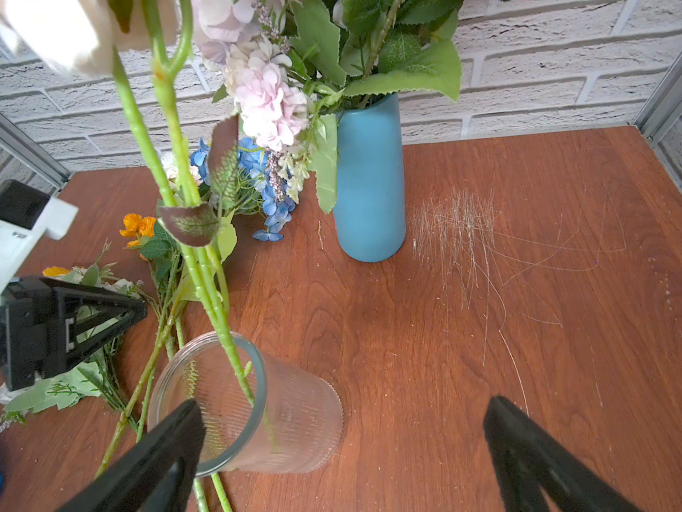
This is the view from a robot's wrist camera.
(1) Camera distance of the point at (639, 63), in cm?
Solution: 40.9 centimetres
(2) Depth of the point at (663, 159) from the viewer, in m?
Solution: 0.457 metres
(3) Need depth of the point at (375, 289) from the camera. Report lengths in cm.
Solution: 38.9 centimetres
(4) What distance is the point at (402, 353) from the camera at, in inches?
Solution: 13.5 inches
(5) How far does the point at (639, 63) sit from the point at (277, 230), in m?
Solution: 0.584 metres
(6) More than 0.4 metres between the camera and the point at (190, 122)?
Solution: Yep
